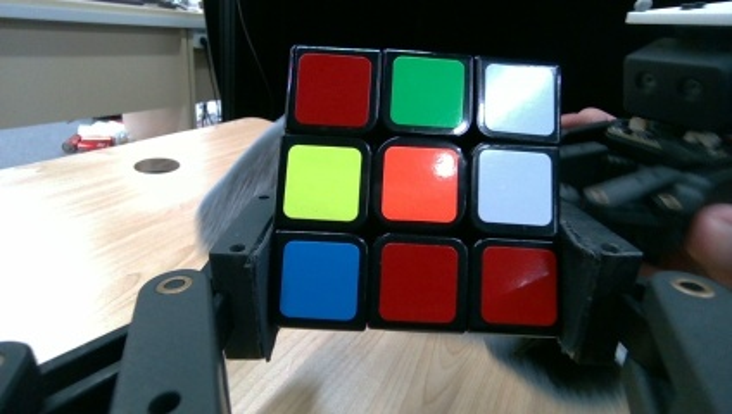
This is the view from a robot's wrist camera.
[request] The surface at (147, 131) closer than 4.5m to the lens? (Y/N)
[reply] Y
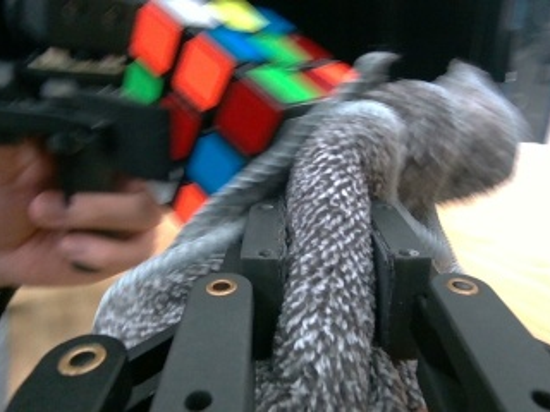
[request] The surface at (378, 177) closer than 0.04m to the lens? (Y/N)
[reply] N
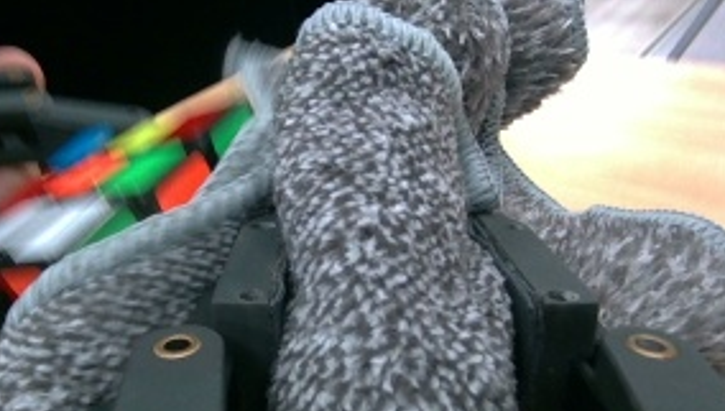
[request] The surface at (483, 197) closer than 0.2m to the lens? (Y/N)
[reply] Y
